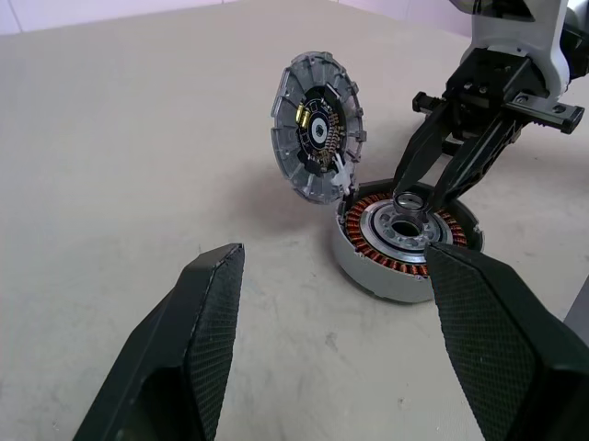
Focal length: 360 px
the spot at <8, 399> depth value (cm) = 14.9
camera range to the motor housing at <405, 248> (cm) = 19.9
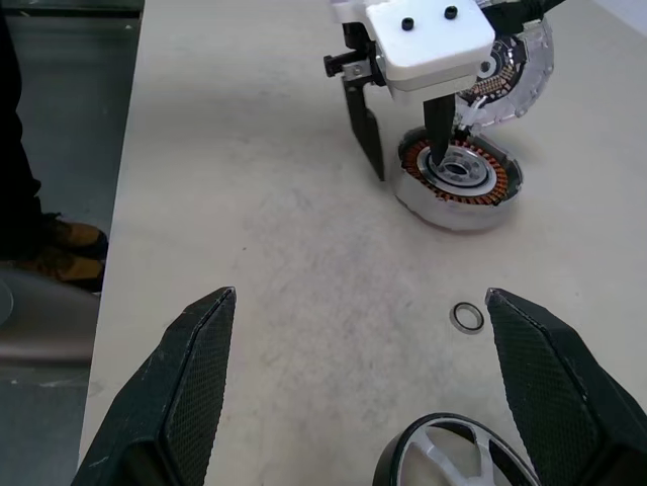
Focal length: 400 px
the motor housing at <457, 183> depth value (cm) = 26.5
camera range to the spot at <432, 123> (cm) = 24.6
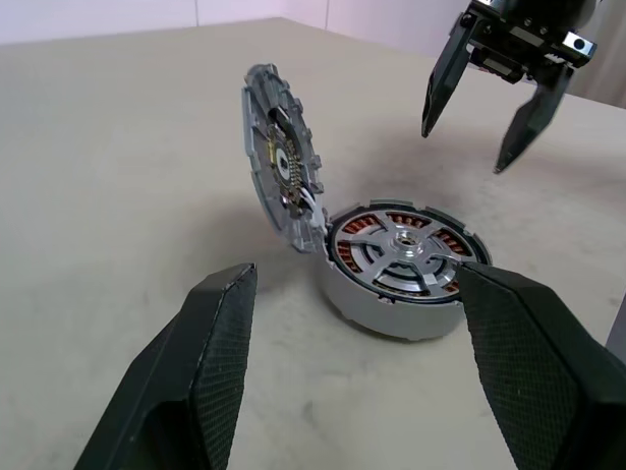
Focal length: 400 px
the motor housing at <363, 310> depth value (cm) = 17.8
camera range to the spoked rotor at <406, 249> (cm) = 19.6
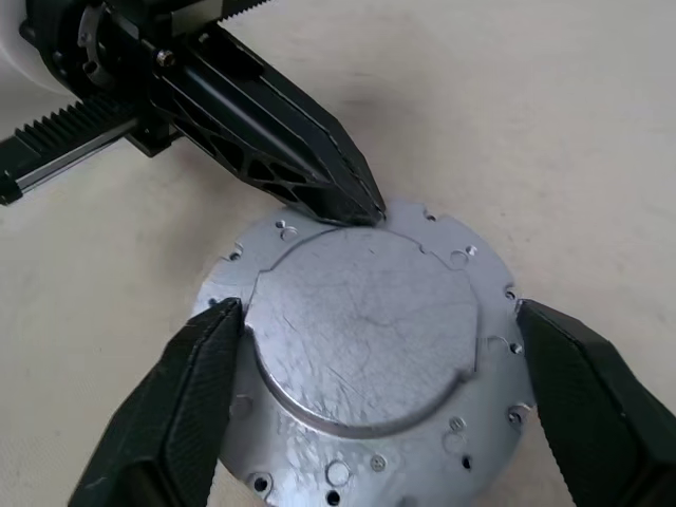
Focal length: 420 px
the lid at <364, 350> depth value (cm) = 9.4
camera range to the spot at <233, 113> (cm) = 11.3
